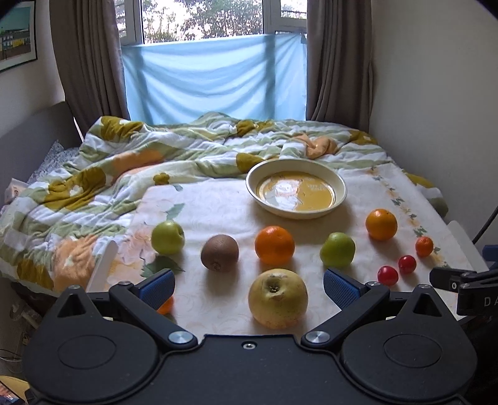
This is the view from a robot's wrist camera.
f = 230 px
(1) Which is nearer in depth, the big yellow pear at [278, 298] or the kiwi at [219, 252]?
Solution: The big yellow pear.
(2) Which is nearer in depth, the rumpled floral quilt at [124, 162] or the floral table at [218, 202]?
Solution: The floral table.
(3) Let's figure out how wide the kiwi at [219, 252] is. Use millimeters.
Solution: Roughly 53 millimeters.
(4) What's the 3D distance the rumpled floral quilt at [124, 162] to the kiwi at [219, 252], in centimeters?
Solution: Roughly 82.1 centimeters.
